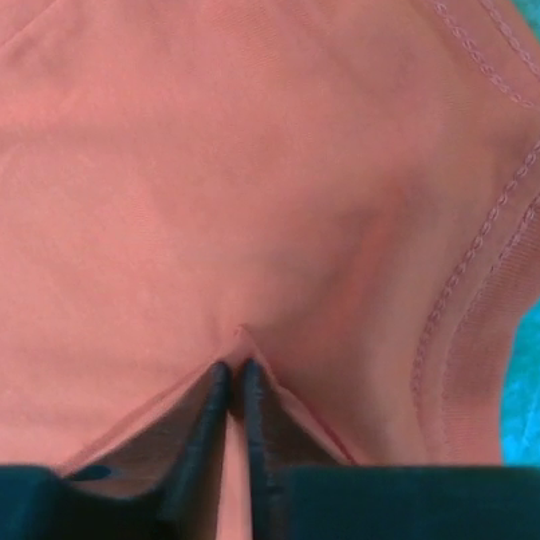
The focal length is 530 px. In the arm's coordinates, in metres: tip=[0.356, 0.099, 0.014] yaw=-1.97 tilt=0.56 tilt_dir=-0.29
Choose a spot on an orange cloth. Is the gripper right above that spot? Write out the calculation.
Orange cloth: pixel (87, 197)
Spot straight below the gripper: (236, 373)
Offset right in the picture ≈ -0.038 m
Offset up in the picture ≈ 0.050 m
Picture right, in the arm's axes = (cos(yaw), sin(yaw)) = (cos(-1.97), sin(-1.97)) = (-0.389, -0.921)
Picture up, in the arm's axes = (-sin(yaw), cos(yaw)) = (0.921, -0.389)
Move = offset right × picture right + offset up × picture up = -0.038 × (-0.389, -0.921) + 0.050 × (0.921, -0.389) = (0.061, 0.016) m
Target = tip + move = (0.356, 0.099) + (0.061, 0.016) = (0.417, 0.115) m
Distance to move = √(0.061² + 0.016²) = 0.063 m
Lined up (within 0.02 m)? 0.063 ≥ 0.02, so no
